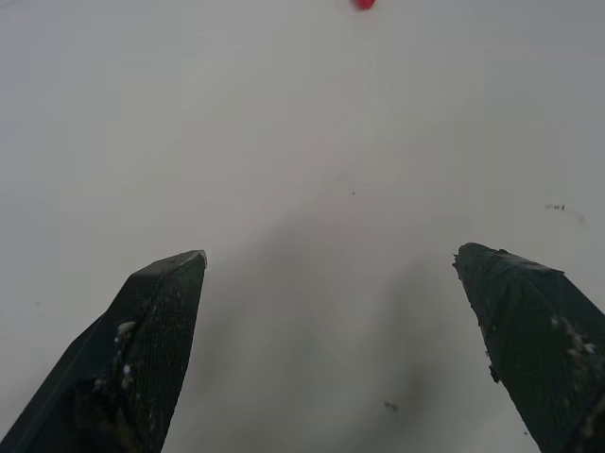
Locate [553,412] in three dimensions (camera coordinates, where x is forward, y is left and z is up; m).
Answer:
(0.065, -0.044, -0.033)

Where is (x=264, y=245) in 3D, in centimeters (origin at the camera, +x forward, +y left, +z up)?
(14.7, 1.5, -0.7)

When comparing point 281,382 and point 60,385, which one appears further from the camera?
point 281,382

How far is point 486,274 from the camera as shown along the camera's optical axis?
0.289 ft

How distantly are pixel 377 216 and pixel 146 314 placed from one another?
10.5 cm

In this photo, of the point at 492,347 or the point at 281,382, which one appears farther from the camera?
the point at 281,382

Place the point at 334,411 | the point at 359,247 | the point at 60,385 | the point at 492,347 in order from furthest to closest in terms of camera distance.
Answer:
the point at 359,247
the point at 334,411
the point at 492,347
the point at 60,385

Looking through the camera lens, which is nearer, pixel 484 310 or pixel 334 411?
pixel 484 310

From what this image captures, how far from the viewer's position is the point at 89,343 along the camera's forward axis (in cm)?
6.1

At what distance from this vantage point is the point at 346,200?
156mm

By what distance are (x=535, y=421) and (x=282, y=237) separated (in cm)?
10.0

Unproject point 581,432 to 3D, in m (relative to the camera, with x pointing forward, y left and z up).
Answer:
(0.060, -0.046, -0.034)

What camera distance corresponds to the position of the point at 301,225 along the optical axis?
151 mm

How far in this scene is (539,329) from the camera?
6.9cm

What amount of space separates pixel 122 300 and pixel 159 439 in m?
0.027

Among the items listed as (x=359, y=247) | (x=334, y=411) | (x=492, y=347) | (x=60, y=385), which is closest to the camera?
(x=60, y=385)

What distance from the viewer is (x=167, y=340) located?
2.94 inches

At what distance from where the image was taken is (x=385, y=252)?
0.472ft

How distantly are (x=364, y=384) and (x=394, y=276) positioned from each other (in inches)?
1.57

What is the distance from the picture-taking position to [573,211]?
0.153m

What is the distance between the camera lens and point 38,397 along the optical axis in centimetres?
5.6

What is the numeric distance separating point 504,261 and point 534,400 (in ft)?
0.093

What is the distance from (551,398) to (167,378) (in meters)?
0.072
